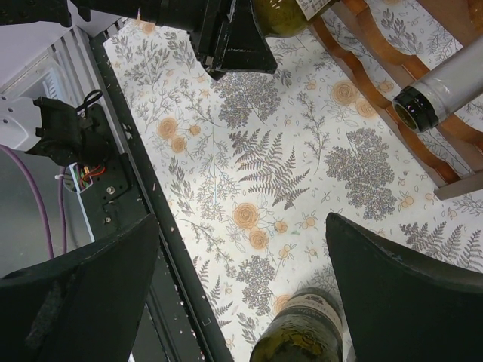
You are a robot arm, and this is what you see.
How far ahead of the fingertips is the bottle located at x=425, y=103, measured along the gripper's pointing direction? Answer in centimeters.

5.7 cm ahead.

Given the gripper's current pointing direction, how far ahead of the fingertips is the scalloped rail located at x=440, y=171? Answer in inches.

6.0 in along the approach axis.

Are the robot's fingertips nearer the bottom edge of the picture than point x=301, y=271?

No.

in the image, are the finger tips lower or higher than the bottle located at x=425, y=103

The finger tips are lower in the image.

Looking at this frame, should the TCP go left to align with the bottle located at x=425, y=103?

No

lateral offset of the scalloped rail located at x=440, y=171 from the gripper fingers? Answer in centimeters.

It comes to 23.5 cm right.

